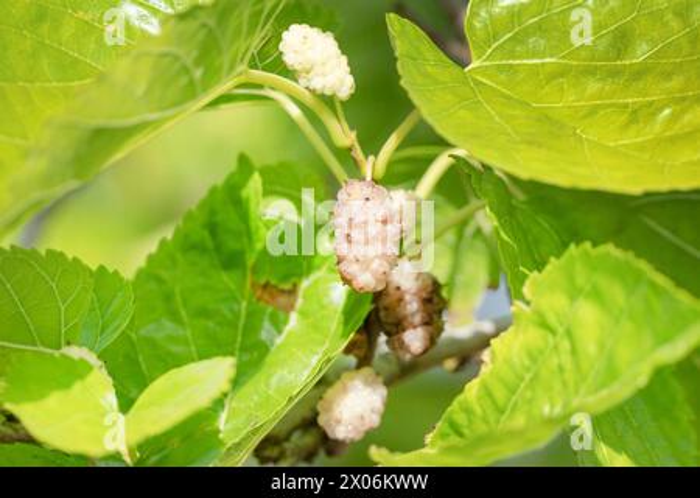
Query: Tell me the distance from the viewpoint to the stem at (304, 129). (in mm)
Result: roughly 345 mm
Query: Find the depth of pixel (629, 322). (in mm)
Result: roughly 276 mm
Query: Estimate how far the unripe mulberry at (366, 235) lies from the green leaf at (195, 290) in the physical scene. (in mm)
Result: roughly 52 mm
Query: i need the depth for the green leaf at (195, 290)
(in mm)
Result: roughly 358 mm
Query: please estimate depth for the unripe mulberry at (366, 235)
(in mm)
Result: roughly 322 mm
